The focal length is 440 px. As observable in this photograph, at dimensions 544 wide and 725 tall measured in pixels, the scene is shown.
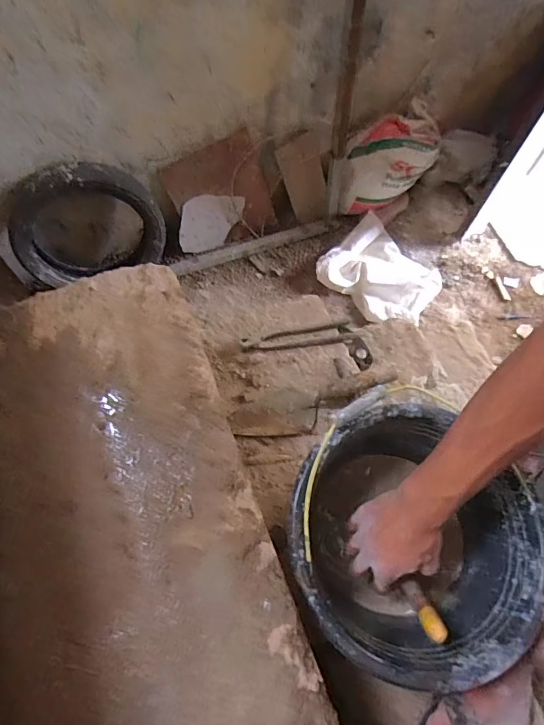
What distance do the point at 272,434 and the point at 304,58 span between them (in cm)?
125.4

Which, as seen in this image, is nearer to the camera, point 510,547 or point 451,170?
point 510,547

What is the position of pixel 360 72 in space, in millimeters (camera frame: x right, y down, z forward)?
(310, -1016, 1538)

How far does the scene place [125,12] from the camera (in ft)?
3.581

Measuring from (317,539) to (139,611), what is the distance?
296 mm

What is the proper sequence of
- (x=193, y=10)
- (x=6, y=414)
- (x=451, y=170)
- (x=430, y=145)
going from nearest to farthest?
1. (x=6, y=414)
2. (x=193, y=10)
3. (x=430, y=145)
4. (x=451, y=170)

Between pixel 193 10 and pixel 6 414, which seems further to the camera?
pixel 193 10

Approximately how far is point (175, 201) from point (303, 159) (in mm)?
488

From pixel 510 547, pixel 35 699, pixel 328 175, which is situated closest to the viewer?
pixel 35 699

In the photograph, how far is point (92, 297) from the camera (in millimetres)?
553

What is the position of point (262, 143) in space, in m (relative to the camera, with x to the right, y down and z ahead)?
(-0.032, -0.764, 1.533)

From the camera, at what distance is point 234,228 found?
1.739 metres

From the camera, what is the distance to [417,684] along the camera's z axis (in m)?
0.452

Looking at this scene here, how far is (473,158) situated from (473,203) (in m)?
0.172

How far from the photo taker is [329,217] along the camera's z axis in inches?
70.71

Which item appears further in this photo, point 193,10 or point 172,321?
point 193,10

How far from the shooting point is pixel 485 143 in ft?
5.804

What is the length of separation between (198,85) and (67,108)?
0.381m

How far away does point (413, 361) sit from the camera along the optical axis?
1.076 m

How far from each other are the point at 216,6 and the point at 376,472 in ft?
4.182

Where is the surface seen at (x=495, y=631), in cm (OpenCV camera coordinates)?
(25.0, 30.2, 49.2)

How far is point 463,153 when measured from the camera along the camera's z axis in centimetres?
179.2

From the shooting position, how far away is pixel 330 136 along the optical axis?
155.4 cm
